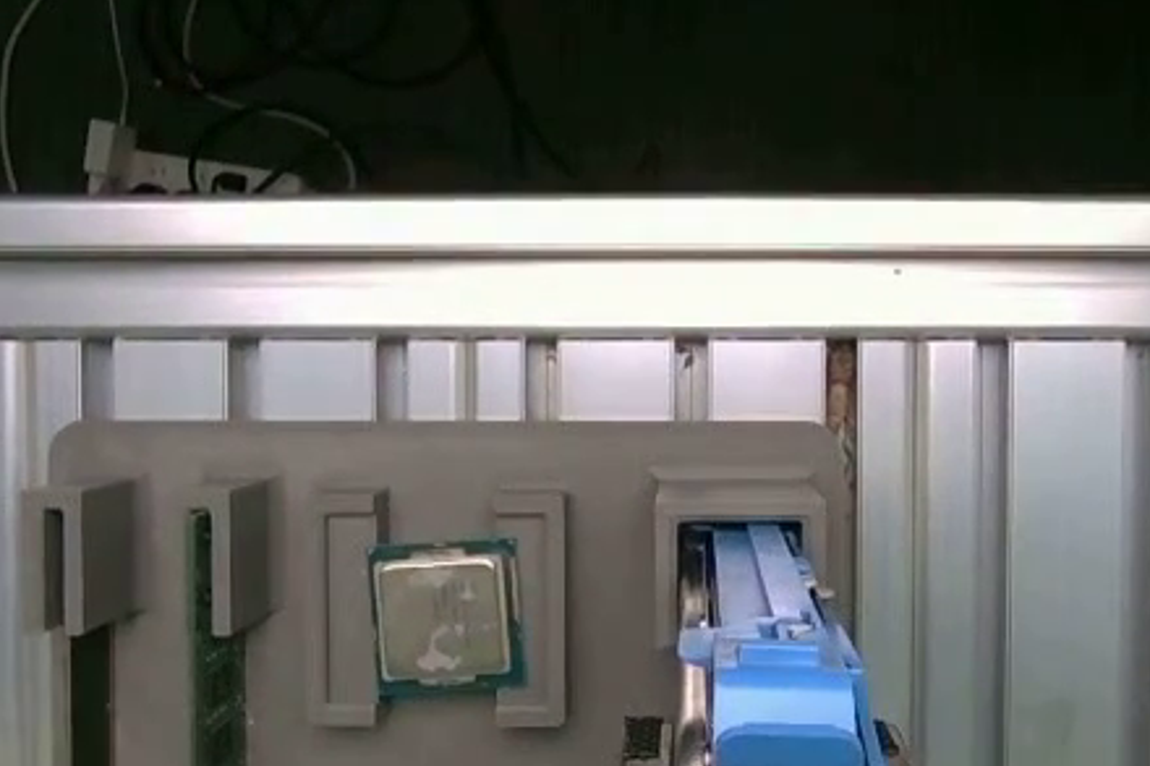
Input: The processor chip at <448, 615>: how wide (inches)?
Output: 1.4 in or so.
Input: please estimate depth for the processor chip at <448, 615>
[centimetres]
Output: The depth is 25.4 cm.
